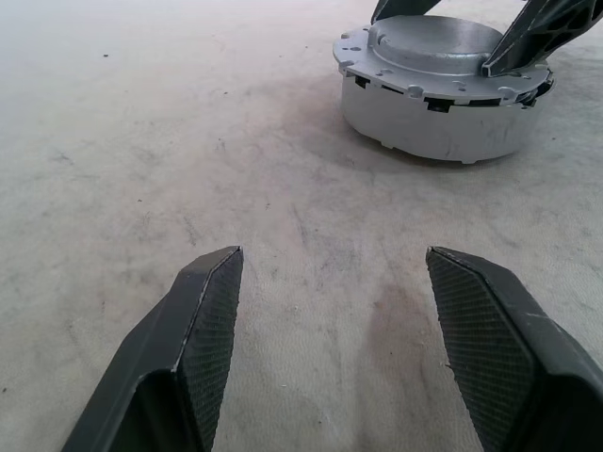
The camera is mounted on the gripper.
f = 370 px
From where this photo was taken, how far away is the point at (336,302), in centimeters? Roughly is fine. Around 10 centimeters
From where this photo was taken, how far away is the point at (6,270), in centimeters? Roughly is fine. Around 11 centimeters
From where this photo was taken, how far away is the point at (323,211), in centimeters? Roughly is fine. Around 13 centimeters
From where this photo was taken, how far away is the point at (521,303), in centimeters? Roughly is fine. Around 7 centimeters
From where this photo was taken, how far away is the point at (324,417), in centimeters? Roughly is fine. Around 8 centimeters
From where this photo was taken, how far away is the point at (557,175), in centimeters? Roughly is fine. Around 15 centimeters
